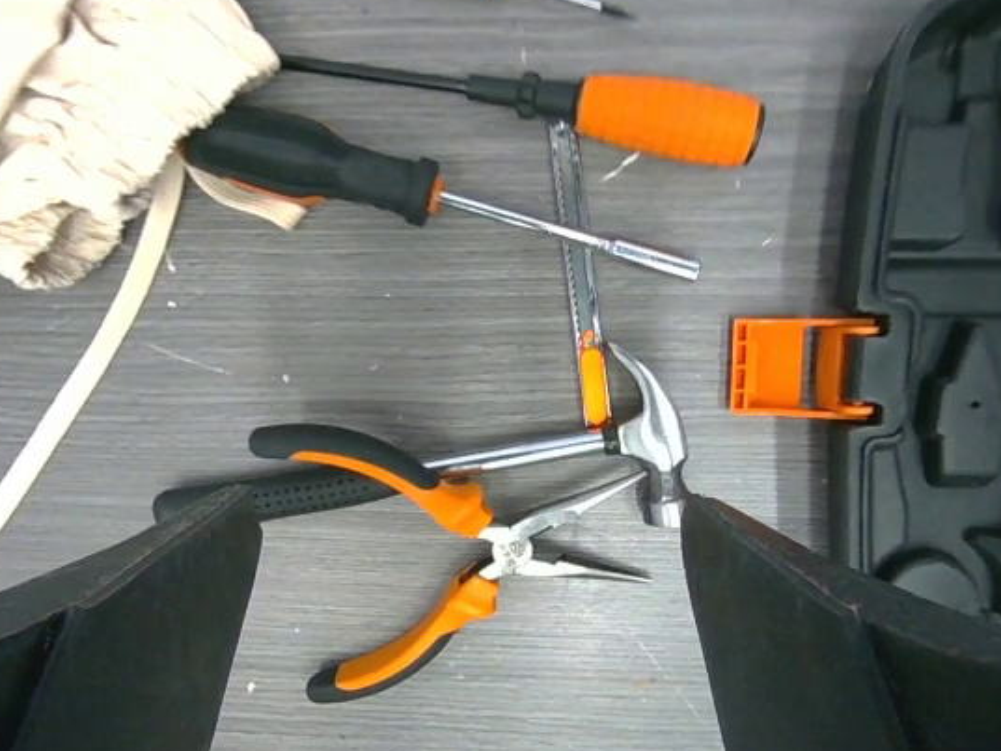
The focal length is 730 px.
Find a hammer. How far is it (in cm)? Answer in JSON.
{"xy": [651, 436], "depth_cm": 27.3}
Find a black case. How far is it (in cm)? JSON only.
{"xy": [953, 504], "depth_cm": 27.1}
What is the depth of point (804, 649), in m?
0.09
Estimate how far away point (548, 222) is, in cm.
27.2
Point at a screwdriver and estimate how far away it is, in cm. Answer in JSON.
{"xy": [289, 157], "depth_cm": 25.7}
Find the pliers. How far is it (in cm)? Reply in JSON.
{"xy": [455, 502], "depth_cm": 27.1}
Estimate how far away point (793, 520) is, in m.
0.29
